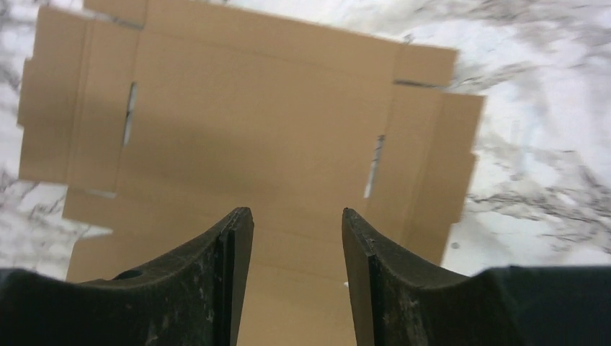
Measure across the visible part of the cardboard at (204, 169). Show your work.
Actual size ≈ 35.4 cm
Endpoints: (23, 135), (458, 219)
Size in pixels = √((458 - 23)² + (219 - 135)²) = 443 px
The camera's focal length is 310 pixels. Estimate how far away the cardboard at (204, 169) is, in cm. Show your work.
Distance from the camera = focal length × actual size / size in pixels = 310 × 35.4 / 443 = 24.8 cm
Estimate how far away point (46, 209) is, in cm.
25.1
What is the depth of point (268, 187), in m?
0.248
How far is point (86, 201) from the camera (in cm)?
25.0
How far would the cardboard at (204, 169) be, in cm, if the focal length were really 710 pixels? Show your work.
Distance from the camera = focal length × actual size / size in pixels = 710 × 35.4 / 443 = 56.7 cm
